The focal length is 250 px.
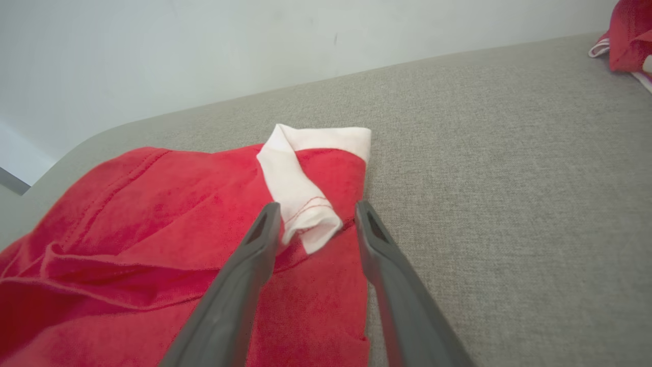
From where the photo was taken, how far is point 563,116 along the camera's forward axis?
0.164 m

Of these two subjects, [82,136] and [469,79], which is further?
[82,136]

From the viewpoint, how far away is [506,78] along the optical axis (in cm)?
21.2

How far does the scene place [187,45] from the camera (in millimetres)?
471

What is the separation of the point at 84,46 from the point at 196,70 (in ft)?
0.862

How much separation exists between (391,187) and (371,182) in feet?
0.049

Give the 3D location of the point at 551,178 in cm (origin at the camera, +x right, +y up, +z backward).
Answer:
(13.0, 1.3, -13.8)

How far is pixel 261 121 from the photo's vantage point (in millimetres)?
282

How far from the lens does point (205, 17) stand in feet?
1.403

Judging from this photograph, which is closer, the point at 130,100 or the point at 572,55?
the point at 572,55

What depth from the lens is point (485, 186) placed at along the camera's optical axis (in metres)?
0.148

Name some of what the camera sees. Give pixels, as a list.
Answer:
- red garment (153, 204)
- white band (300, 204)

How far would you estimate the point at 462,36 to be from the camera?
38.4 cm

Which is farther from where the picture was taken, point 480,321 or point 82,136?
point 82,136

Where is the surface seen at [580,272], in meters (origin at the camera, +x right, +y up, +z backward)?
(0.116, -0.032, -0.107)

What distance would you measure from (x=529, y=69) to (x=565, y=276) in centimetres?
19.8

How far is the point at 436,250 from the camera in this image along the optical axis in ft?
0.437

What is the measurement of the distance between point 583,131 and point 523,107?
43mm
